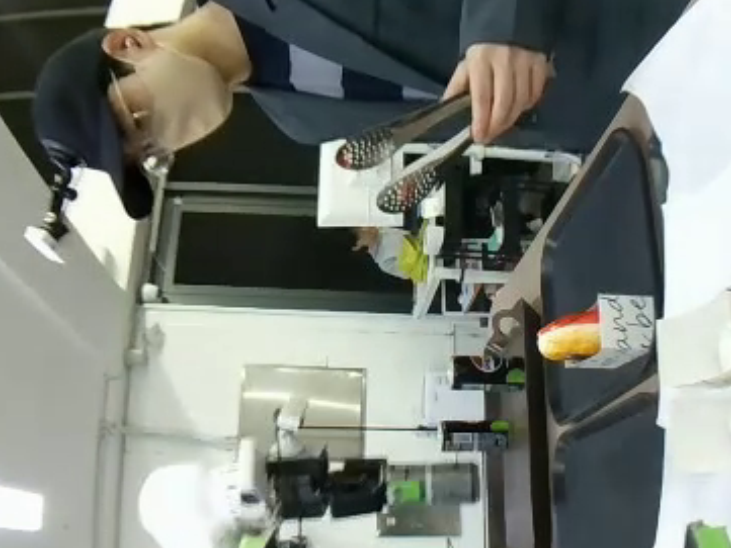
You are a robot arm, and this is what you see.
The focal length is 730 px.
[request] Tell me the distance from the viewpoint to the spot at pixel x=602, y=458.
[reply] Looking through the camera, the spot at pixel x=602, y=458 is about 0.7 meters away.
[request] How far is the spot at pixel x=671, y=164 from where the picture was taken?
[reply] The estimated depth of the spot at pixel x=671, y=164 from the camera is 0.6 meters.
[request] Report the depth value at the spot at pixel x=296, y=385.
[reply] The z-distance from the camera to the spot at pixel x=296, y=385 is 3.9 meters.
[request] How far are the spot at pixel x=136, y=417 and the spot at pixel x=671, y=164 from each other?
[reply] Between the spot at pixel x=136, y=417 and the spot at pixel x=671, y=164, the distance is 3.7 meters.
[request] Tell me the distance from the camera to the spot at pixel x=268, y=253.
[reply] The image puts the spot at pixel x=268, y=253 at a depth of 4.2 meters.
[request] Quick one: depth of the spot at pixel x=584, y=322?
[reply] The spot at pixel x=584, y=322 lies at roughly 0.7 meters from the camera.
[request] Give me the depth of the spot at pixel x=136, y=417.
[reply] The range from the camera to the spot at pixel x=136, y=417 is 3.8 meters.
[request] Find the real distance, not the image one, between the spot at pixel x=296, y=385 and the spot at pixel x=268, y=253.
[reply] The distance of the spot at pixel x=296, y=385 from the spot at pixel x=268, y=253 is about 0.8 meters.
